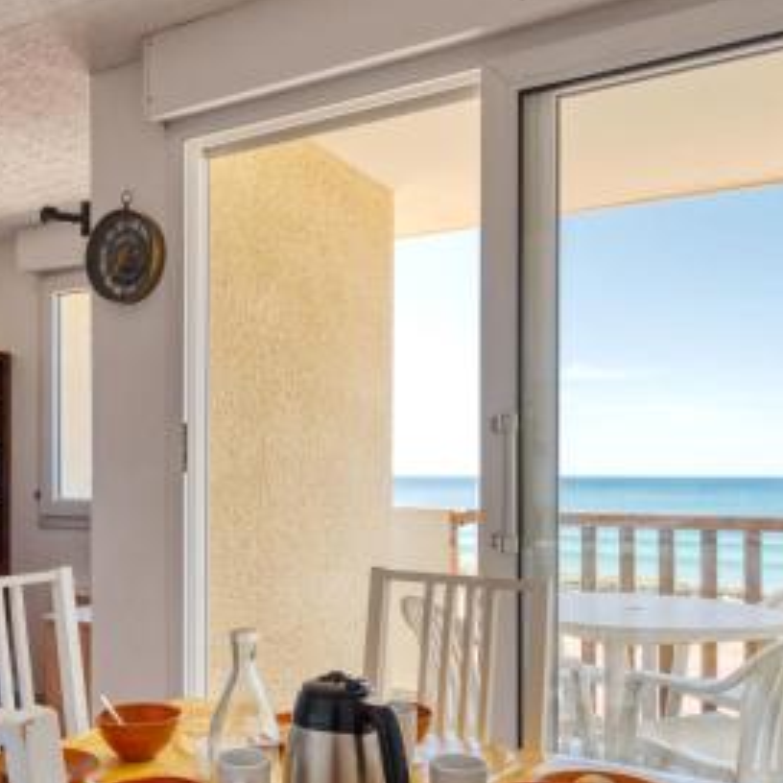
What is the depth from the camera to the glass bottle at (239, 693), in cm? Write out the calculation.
Edge pixels: (238, 628), (265, 750)
Real size parallel to the image plane ≈ 18.2 cm
Size in pixels = √((265 - 238)² + (750 - 628)²) = 125 px
Focal length ≈ 900 px
Depth = focal length · real size / size in pixels = 900 · 18.2 / 125 = 131.0 cm
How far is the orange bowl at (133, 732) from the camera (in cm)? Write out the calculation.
Edge pixels: (95, 723), (179, 723)
Real size parallel to the image plane ≈ 12.7 cm
Size in pixels = 179 - 95 = 84 px
Depth = focal length · real size / size in pixels = 900 · 12.7 / 84 = 136.1 cm
